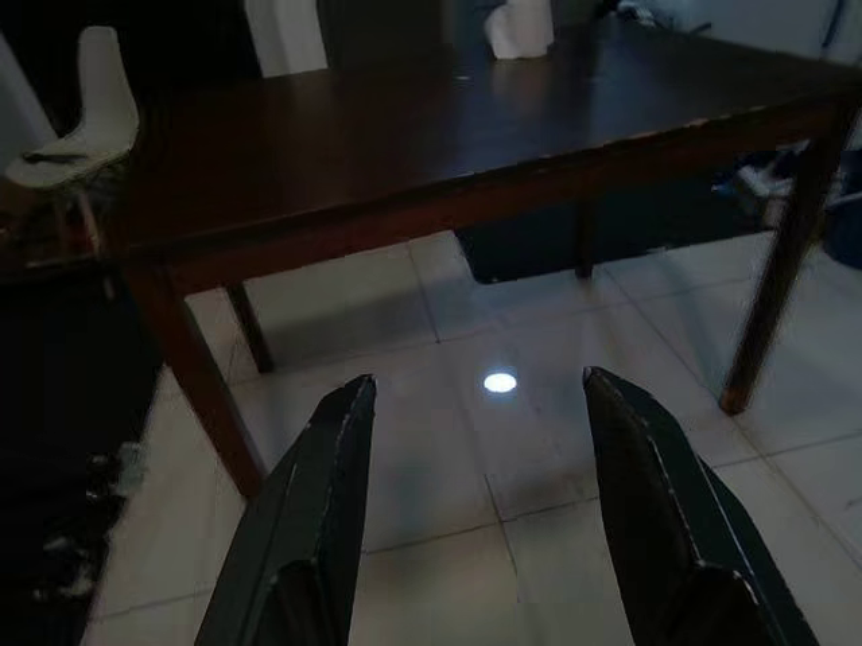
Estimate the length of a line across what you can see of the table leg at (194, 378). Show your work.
True size ≈ 4.2 cm
Endpoints: (181, 385), (217, 367)
Size in the image = √((217 − 181)² + (385 − 367)²) = 40 px
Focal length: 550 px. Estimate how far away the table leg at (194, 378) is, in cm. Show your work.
Depth = focal length × true size / size in the image = 550 × 4.2 / 40 = 57.8 cm
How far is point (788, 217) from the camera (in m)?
0.803
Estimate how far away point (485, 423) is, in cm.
105.5
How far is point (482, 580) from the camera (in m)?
0.819
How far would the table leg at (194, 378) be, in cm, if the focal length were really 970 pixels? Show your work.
Depth = focal length × true size / size in the image = 970 × 4.2 / 40 = 101.8 cm
